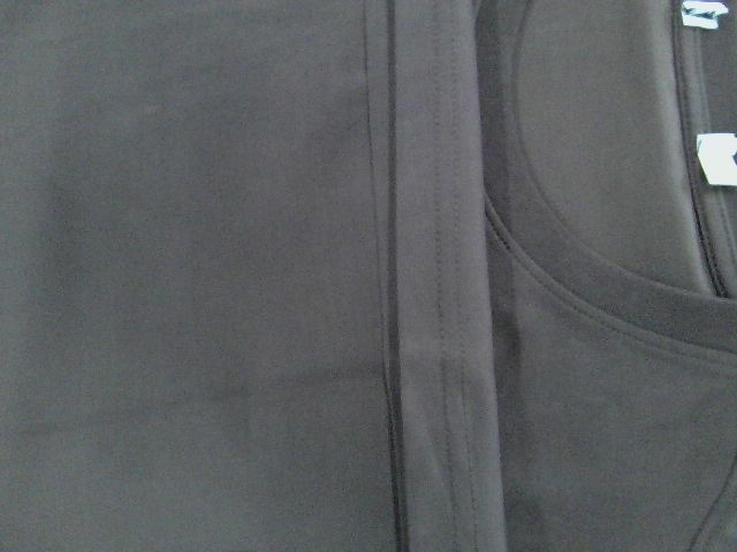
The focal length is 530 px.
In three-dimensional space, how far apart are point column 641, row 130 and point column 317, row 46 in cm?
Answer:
About 12.5 centimetres apart.
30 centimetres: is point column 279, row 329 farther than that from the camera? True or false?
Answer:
False.
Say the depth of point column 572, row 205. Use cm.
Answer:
The camera is 18.7 centimetres from point column 572, row 205.
